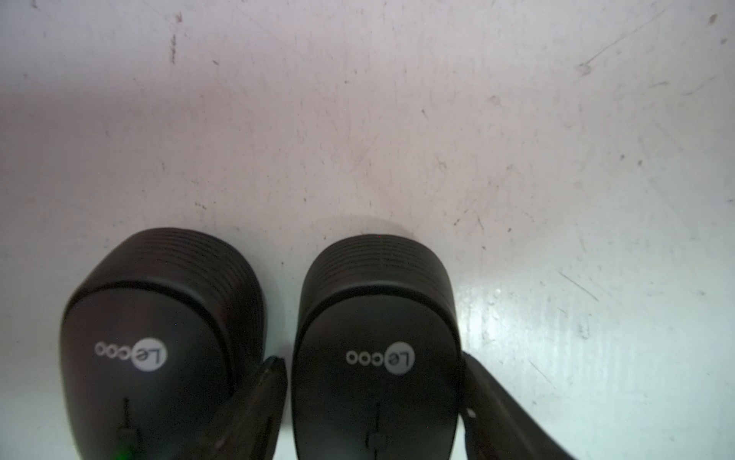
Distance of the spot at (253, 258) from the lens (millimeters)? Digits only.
107
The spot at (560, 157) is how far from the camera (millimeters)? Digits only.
106
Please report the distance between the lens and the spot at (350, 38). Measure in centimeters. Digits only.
10.2
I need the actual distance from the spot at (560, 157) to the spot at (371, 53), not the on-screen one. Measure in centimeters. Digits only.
8.7
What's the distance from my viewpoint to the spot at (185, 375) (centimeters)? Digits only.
7.9
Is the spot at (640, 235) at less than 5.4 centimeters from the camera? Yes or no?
No
